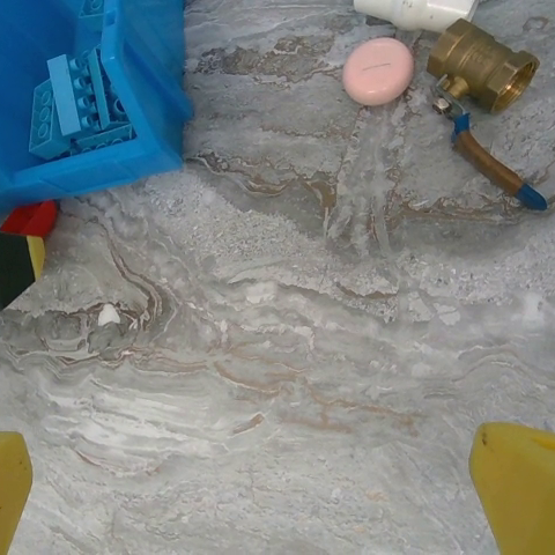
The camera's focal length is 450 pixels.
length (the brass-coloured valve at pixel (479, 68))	0.064 m
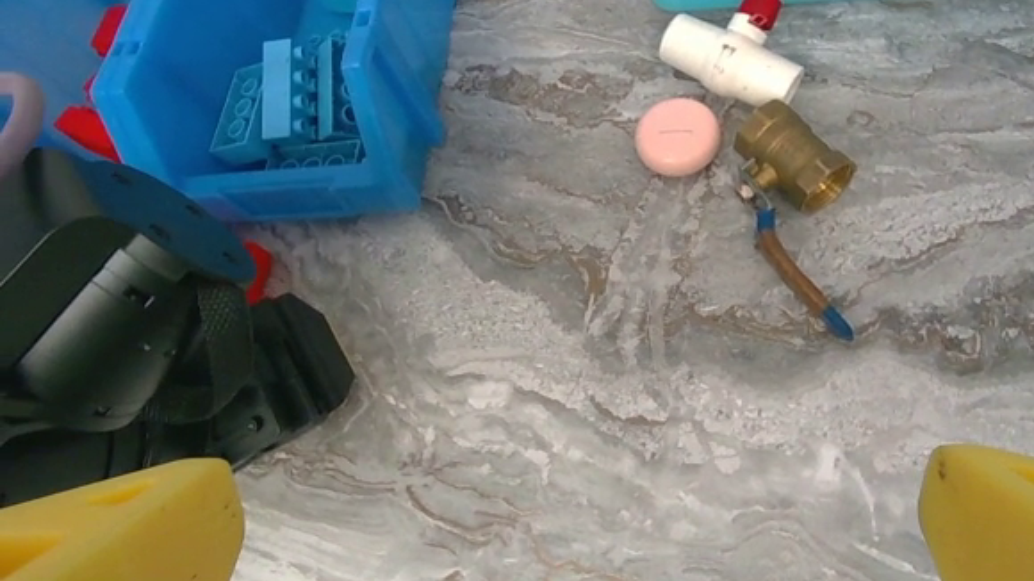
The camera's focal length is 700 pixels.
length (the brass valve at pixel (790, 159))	0.063 m
